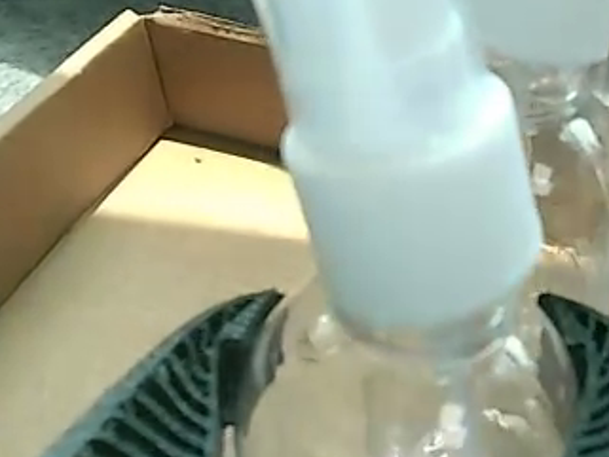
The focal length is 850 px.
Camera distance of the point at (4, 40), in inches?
Maybe 12.3 in.
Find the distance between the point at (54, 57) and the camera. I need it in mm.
304 mm.
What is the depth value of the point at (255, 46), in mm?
That's 240 mm.
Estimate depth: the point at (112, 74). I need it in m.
That's 0.239 m.
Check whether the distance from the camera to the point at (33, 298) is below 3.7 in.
no
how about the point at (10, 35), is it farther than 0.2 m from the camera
yes
